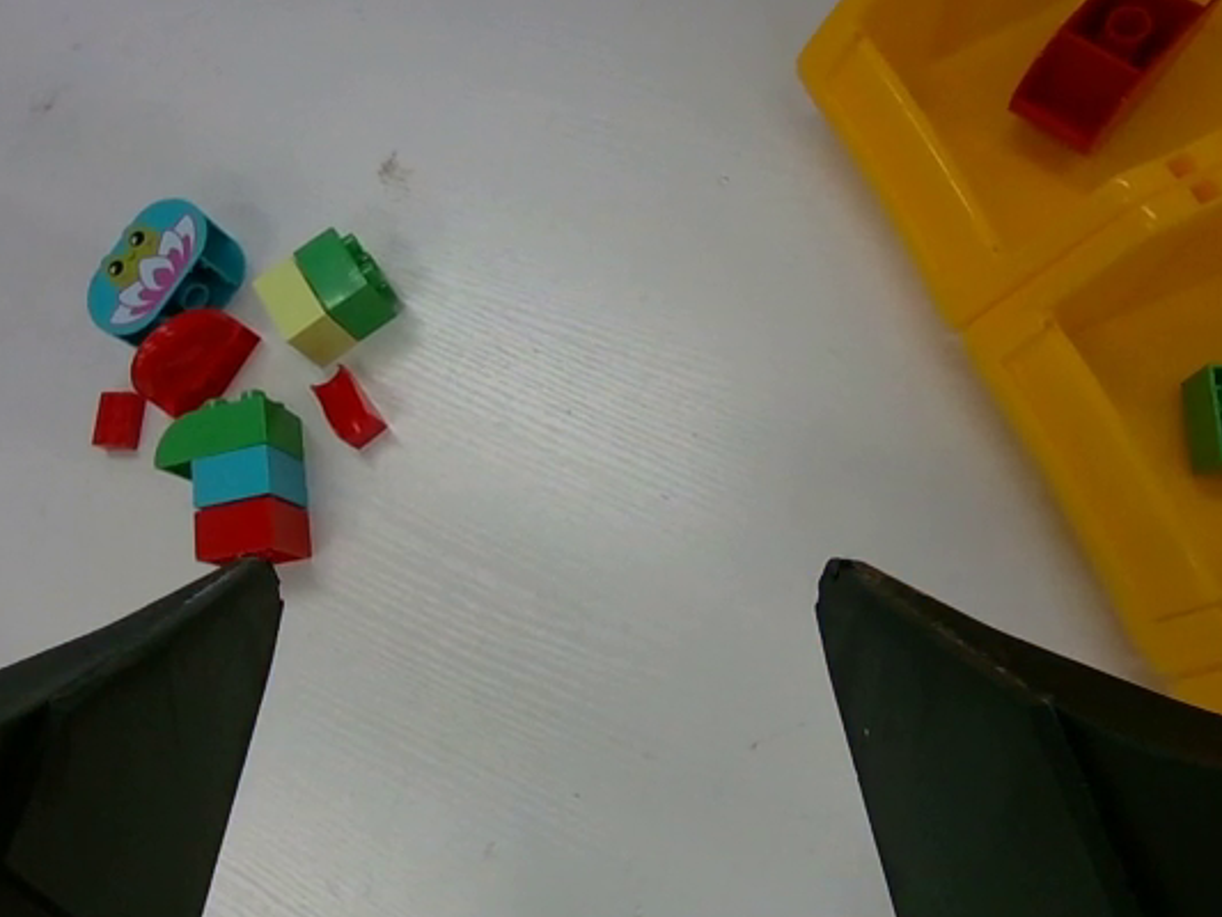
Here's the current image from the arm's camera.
Carrying the red lego @ column 262, row 526 to the orange-yellow tray @ column 1097, row 273 means a horizontal move to the right in the frame.
In image terms, the vertical direction the red lego @ column 262, row 526 must move to reach the orange-yellow tray @ column 1097, row 273 is up.
The vertical direction in the picture that takes the green brick @ column 345, row 273 to the red lego @ column 262, row 526 is down.
